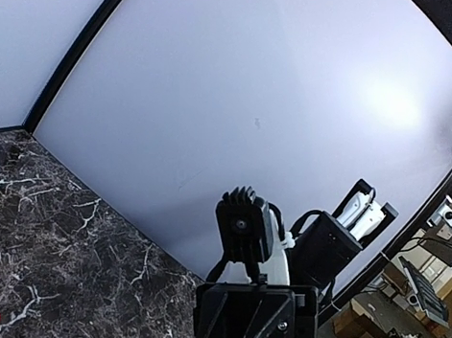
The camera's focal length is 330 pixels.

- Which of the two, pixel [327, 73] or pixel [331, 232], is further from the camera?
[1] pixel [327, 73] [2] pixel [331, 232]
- [1]
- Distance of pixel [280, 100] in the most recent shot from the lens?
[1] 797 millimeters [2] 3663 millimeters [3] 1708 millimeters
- [1]
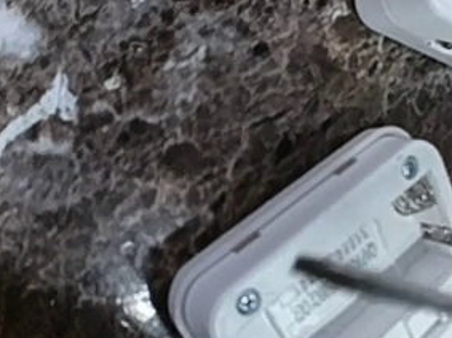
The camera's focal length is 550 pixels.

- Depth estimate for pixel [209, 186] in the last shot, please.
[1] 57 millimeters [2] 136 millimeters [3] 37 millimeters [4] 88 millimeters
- [4]
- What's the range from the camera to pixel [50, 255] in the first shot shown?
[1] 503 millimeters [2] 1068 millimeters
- [1]
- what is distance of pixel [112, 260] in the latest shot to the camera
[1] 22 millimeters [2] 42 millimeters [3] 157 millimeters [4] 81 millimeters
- [4]
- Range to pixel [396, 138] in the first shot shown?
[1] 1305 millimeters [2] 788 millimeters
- [2]
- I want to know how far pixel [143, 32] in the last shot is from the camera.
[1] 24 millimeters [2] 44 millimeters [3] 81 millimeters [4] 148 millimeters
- [3]
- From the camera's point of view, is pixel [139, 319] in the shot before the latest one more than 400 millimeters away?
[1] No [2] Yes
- [2]
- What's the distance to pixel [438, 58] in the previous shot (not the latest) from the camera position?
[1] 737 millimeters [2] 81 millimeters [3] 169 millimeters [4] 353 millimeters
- [1]
